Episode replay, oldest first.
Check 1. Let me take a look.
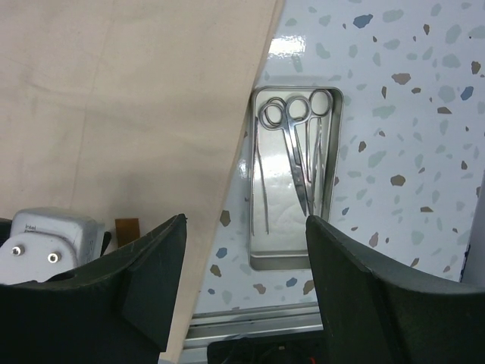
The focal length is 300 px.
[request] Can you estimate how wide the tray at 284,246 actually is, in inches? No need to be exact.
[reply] 4 inches
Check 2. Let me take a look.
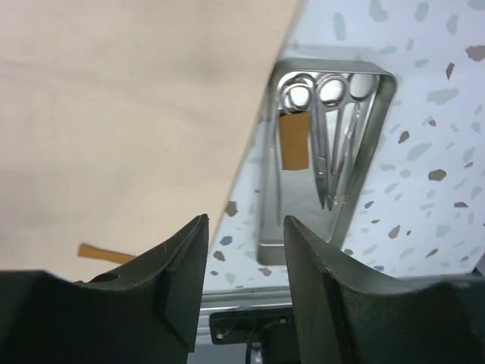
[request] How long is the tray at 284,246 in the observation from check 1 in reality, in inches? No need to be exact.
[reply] 8 inches
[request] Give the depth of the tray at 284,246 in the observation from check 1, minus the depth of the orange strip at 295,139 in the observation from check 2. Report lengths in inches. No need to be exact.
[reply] 4 inches
